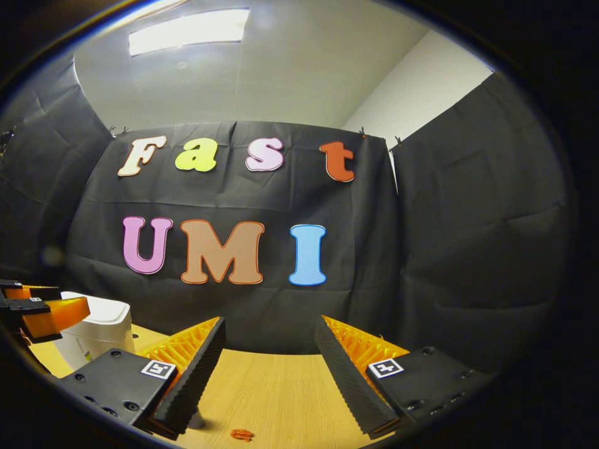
Of the spot at pixel (330,238) and the spot at pixel (337,118), the one in front from the camera's view is the spot at pixel (330,238).
Seen from the camera, the spot at pixel (296,341) lies at a depth of 716 mm.
A string stretched from the spot at pixel (337,118) to the spot at pixel (330,238) would measure 2165 mm.
For the spot at pixel (302,366) versus the spot at pixel (310,284), the deeper object is the spot at pixel (310,284).
The distance from the camera to the spot at pixel (236,186) comes out to 903 mm.
The spot at pixel (236,186) and the spot at pixel (302,366) are 905 mm apart.
